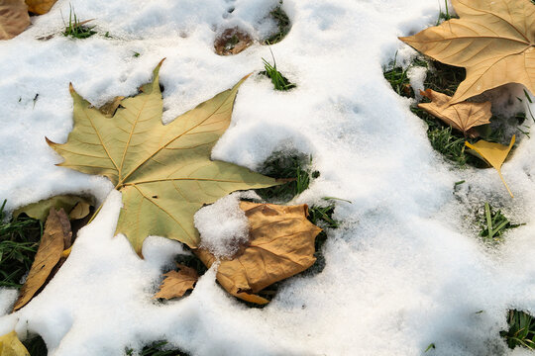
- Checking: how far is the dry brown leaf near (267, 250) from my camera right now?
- 45.2 cm
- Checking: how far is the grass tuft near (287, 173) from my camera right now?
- 50.6 cm
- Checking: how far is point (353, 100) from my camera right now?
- 53.2 cm
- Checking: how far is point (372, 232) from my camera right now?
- 47.2 cm
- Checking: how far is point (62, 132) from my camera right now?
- 53.2 cm
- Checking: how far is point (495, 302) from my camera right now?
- 43.4 cm
